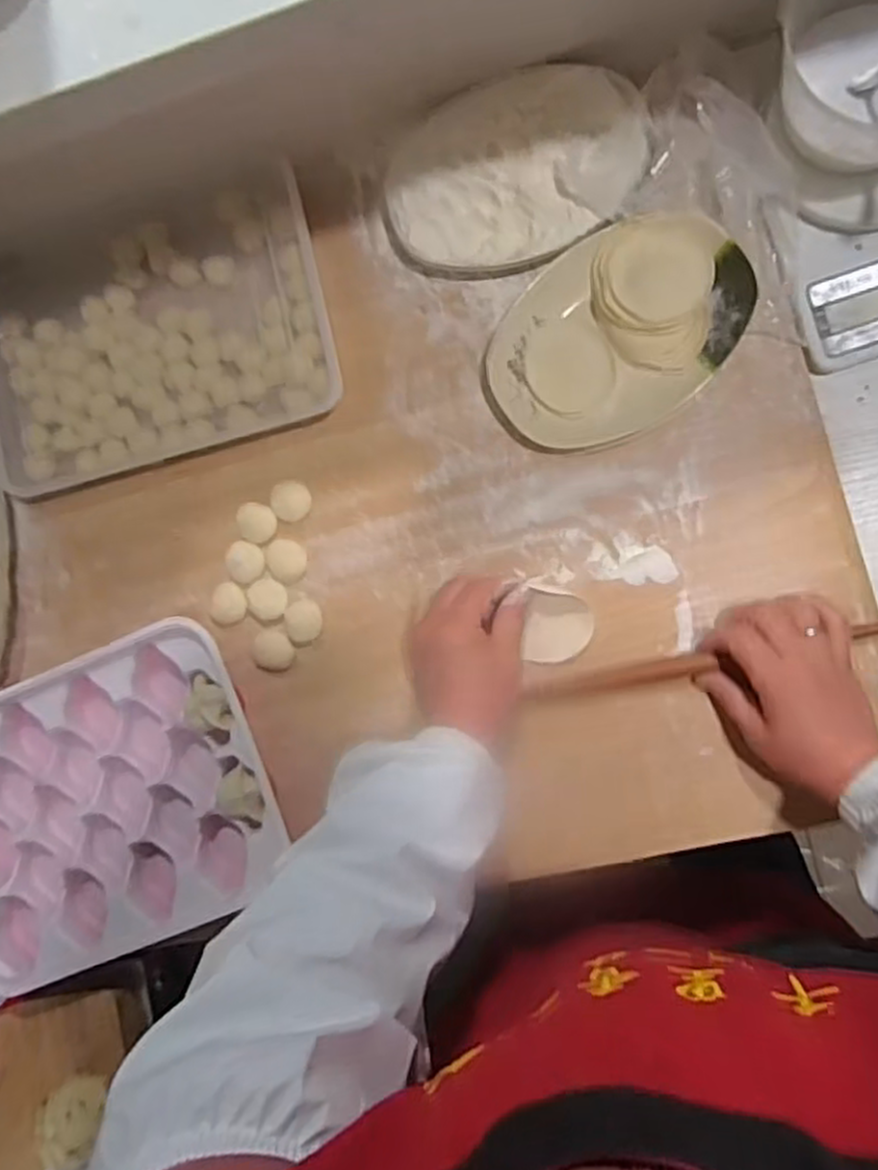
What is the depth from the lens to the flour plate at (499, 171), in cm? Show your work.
Edges: (387, 237), (645, 108)
Physical size across the view ≈ 21.3 cm
Size in the image = √((645 - 387)² + (237 - 108)²) = 288 px
Focal length ≈ 750 px
Distance = focal length · physical size / size in the image = 750 · 21.3 / 288 = 55.5 cm
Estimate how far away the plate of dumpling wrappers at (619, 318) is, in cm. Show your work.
Edges: (516, 437), (722, 230)
Physical size across the view ≈ 21.1 cm
Size in the image = √((722 - 516)² + (437 - 230)²) = 292 px
Distance = focal length · physical size / size in the image = 750 · 21.1 / 292 = 54.2 cm
